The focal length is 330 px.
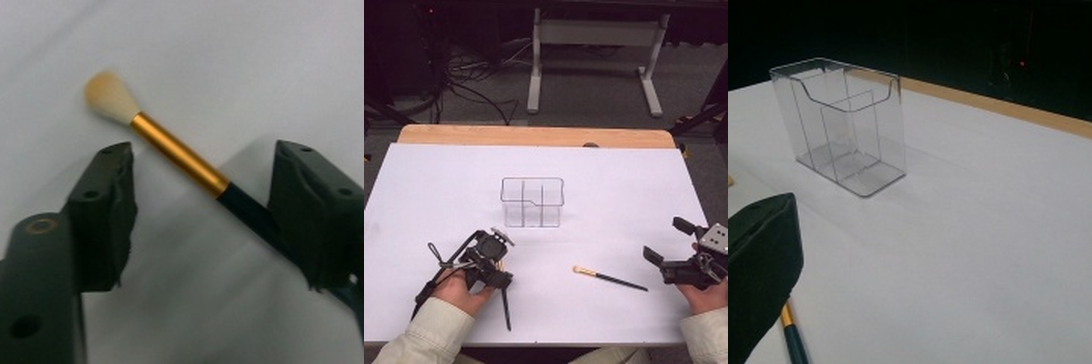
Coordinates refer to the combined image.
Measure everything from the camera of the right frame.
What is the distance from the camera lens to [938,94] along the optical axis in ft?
1.971

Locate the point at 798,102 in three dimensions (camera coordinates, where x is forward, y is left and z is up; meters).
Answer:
(0.313, 0.103, 0.074)

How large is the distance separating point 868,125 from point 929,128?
17.0 cm

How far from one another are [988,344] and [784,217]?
0.511 ft

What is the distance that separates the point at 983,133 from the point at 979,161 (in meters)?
0.075

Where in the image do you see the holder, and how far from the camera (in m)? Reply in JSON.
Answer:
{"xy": [845, 126], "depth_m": 0.275}

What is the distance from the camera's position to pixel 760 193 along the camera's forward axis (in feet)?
1.090

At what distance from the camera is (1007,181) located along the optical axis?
32.7 cm

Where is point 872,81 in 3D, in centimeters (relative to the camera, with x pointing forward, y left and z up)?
(31.6, 3.5, 9.6)

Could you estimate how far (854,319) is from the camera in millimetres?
208

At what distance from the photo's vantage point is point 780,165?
0.376 metres

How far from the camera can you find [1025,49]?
2.013m

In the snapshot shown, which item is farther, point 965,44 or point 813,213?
point 965,44

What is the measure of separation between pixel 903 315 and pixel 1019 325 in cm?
7.2

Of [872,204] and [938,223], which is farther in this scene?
[872,204]

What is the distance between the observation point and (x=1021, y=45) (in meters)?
2.008

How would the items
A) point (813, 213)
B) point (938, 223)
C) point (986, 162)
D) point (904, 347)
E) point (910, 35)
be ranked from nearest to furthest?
point (904, 347) < point (938, 223) < point (813, 213) < point (986, 162) < point (910, 35)

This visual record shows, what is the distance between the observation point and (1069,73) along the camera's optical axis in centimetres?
165.4
